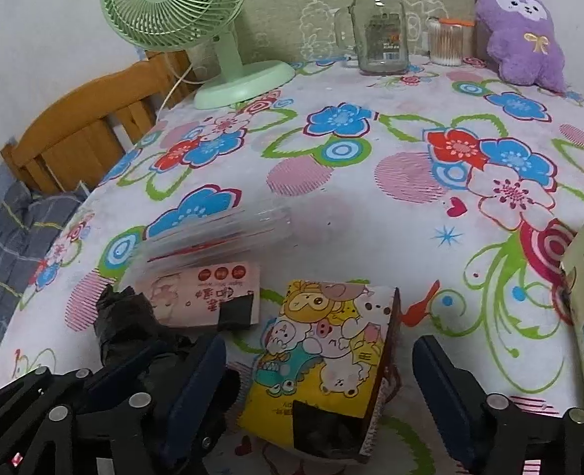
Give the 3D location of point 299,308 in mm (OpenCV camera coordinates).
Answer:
(3, 29, 124)

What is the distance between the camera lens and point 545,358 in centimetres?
9.7

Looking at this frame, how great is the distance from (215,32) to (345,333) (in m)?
0.397

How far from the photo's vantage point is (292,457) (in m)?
0.103

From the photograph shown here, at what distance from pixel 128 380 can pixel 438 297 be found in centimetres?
15.1

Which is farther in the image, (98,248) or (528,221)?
(98,248)

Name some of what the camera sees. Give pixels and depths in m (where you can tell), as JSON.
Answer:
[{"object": "yellow cartoon-printed tissue pack", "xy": [322, 352], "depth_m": 0.108}, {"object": "purple plush toy", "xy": [523, 36], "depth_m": 0.266}, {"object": "green desk fan", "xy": [183, 14], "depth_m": 0.287}, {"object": "cotton swab container", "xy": [446, 41], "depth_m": 0.356}, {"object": "glass mason jar mug", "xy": [379, 36]}]

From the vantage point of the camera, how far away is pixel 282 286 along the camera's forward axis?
167 mm

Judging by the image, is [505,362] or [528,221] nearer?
[505,362]

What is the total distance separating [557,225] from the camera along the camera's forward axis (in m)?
0.143

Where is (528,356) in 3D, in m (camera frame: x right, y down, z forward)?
(0.108, 0.054, 0.102)

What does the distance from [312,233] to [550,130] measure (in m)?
0.276

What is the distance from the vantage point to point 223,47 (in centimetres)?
40.4

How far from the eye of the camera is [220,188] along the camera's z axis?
0.253 metres

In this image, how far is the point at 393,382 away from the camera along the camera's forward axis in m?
0.116

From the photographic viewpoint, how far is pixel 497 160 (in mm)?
199

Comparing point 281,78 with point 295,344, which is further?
point 281,78

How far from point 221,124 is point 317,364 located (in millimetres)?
332
